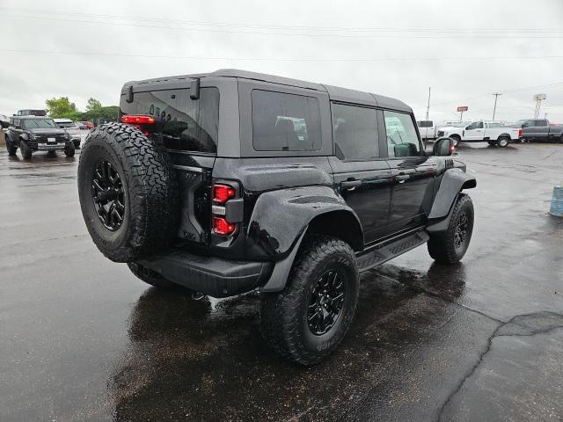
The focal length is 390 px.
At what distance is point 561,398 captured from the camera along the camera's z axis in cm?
244

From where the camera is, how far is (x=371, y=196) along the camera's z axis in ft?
11.3

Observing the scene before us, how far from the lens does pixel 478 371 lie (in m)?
2.70

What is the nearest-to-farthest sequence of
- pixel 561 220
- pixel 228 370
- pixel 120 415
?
1. pixel 120 415
2. pixel 228 370
3. pixel 561 220

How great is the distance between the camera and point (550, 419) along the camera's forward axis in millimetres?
2250

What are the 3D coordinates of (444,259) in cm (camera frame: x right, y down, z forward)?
(203, 61, 481)

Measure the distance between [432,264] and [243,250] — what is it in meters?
3.38

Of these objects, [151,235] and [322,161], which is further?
[322,161]

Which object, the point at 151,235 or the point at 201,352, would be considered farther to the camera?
the point at 201,352

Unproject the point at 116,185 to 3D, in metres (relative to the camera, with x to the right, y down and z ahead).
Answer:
(-1.11, -0.17, 2.60)

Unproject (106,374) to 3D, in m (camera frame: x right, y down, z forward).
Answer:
(-1.17, 1.08, 2.57)

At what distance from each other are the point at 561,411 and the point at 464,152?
24597mm

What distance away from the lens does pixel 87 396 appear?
235 cm

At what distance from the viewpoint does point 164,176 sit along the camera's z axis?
7.91 ft

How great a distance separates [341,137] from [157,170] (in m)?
1.57

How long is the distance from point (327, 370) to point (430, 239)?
2.61 metres

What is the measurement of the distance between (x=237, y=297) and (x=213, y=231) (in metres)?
1.54

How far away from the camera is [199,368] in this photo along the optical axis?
2650 mm

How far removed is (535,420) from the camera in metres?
2.24

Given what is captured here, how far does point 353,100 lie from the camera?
11.2 feet

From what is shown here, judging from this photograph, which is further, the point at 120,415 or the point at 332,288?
the point at 332,288

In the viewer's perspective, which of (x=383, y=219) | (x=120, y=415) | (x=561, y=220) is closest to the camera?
(x=120, y=415)

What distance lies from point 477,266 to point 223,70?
401 cm
